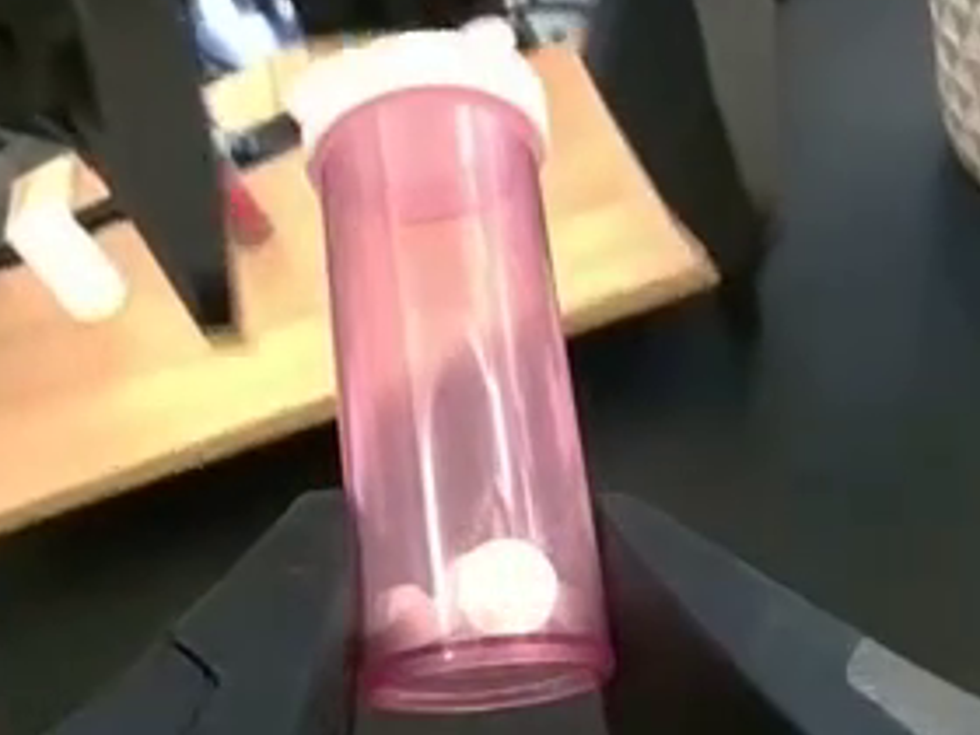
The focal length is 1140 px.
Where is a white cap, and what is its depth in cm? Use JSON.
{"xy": [463, 57], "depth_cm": 11.4}
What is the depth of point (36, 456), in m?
0.549
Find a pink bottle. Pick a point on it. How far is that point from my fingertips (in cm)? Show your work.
Where the fingertips would meet: pixel (503, 562), depth ≈ 10.9 cm
Pink bottle: pixel (418, 110), depth ≈ 11.2 cm
Forward = object depth − fingertip depth = 11.2 − 10.9 = 0.3 cm
Right of the fingertips ≈ -0.8 cm
Down from the fingertips ≈ -4.4 cm
Distance = √(forward² + right² + down²) = √(0.3² + (-0.8)² + (-4.4)²) = 4.5 cm
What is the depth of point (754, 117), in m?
0.124
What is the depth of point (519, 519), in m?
0.094
